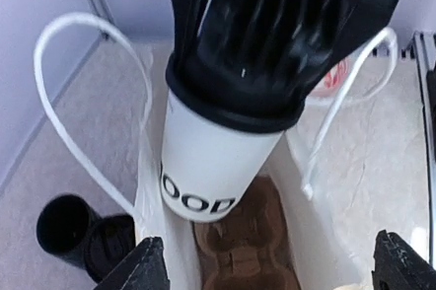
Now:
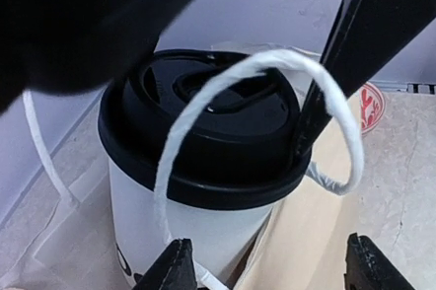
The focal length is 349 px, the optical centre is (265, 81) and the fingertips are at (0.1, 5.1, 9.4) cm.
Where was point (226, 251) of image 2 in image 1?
[250, 166]
